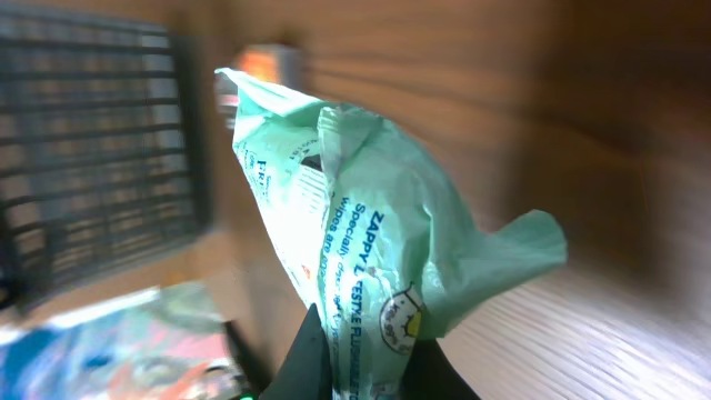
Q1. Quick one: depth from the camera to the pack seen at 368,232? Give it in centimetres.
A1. The depth is 6.6 cm.

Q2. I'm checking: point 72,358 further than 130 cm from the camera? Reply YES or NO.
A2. NO

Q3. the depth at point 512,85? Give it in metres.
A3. Somewhere near 0.136 m.

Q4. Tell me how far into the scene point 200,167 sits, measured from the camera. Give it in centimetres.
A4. About 56.8 cm from the camera.

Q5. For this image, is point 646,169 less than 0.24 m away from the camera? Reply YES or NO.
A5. YES

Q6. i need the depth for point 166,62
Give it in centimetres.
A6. About 50.4 cm from the camera.

